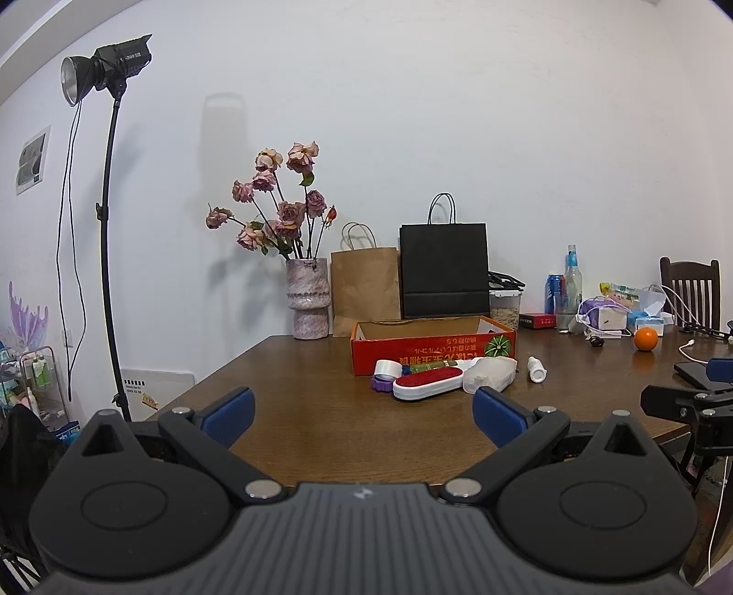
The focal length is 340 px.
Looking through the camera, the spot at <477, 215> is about 105.5cm away.
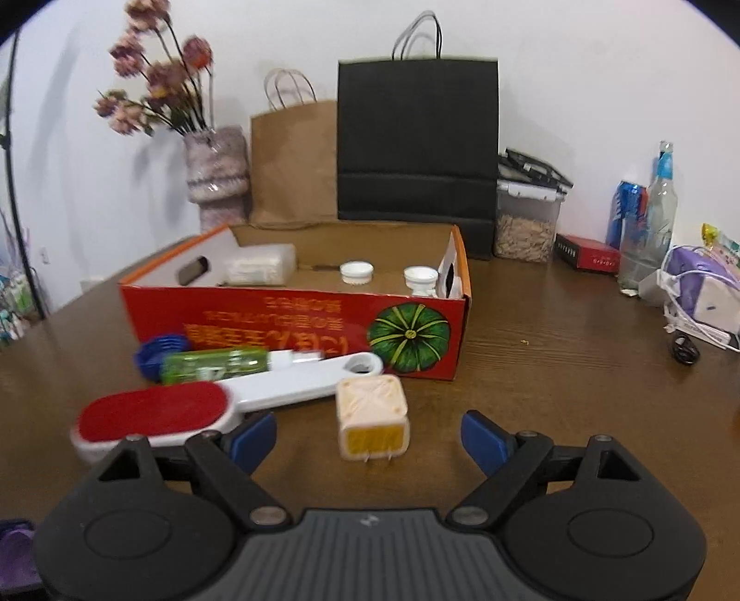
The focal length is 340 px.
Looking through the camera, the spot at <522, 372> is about 27.1cm away.
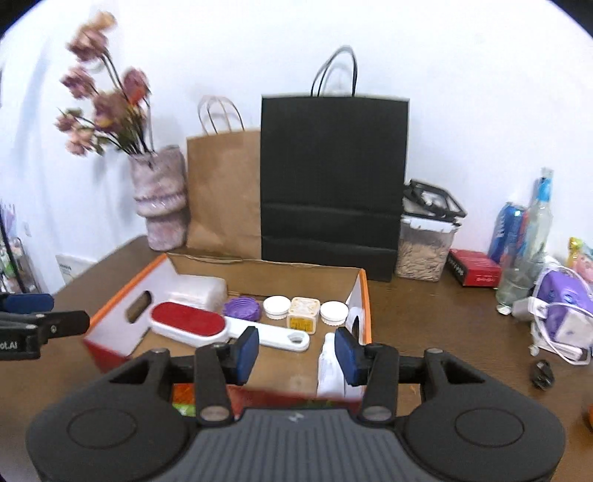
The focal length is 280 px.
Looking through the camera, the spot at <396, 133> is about 38.5cm away.
